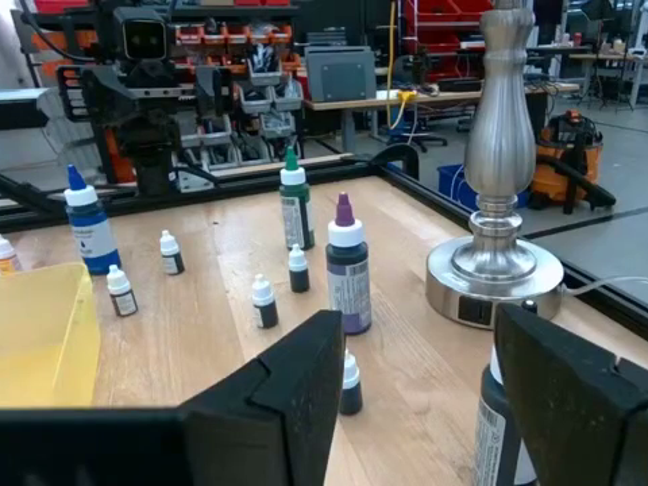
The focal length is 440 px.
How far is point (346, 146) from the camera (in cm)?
278.3
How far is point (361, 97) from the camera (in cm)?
233.4
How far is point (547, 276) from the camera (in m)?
0.384
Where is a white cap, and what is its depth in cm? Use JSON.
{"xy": [263, 296], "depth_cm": 37.1}
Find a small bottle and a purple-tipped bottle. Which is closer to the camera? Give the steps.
Small bottle: at (123, 297), depth ≈ 40.0 cm
Purple-tipped bottle: at (347, 247), depth ≈ 33.9 cm
Compare the depths: 33.9 < 40.0
Closer: purple-tipped bottle
